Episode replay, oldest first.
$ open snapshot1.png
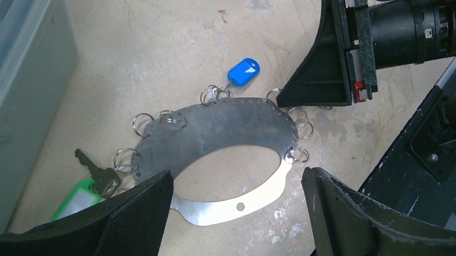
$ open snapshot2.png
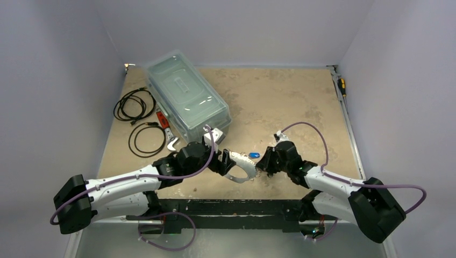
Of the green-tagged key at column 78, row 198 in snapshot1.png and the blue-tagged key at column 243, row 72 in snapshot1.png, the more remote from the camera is the blue-tagged key.
